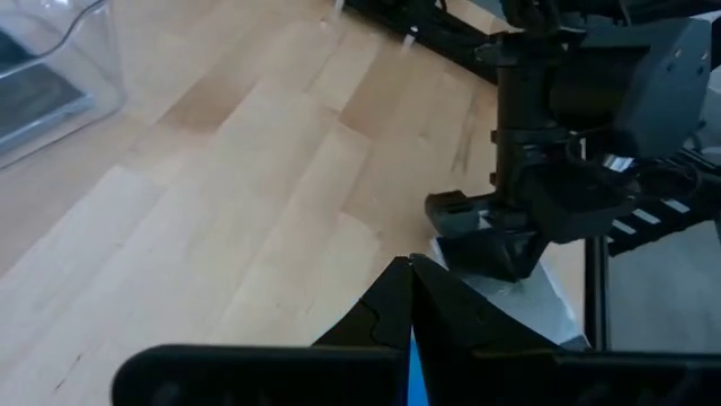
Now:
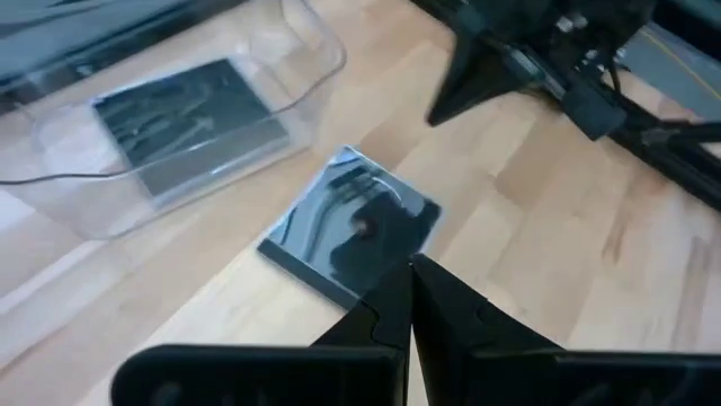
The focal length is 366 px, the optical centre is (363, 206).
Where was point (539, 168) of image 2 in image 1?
[384, 97]
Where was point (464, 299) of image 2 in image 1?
on the gripper
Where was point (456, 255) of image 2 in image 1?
[309, 193]
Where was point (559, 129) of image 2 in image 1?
[401, 56]
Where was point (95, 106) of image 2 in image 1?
out of view
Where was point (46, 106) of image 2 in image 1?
out of view
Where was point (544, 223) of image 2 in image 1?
[393, 148]
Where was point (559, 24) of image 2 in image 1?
moved
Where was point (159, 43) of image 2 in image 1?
out of view
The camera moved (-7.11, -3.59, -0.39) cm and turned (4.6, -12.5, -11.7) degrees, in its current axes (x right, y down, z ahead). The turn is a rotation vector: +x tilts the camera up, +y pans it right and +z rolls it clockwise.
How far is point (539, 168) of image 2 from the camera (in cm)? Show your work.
In image 1: (384, 97)
Lens distortion: small
Corrected for the turn = (384, 97) rotated by (-4.6, 12.5, 11.7) degrees = (484, 139)
Parallax in x = 484 - 539 = -55 px
Pixels from centre = 484 - 363 = 121 px
Depth = (focal length * move right - pixels from centre * move ahead) / parallax = (366 * (-7.11) - 121 * (-0.39)) / (-55) = (-2602.26 - (-47.19)) / (-55) = -2555.07 / (-55) = 46.5 cm
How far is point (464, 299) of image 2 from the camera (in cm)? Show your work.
In image 1: it moves with the camera, so can't triangulate
Estimated depth ~ 7.4 cm
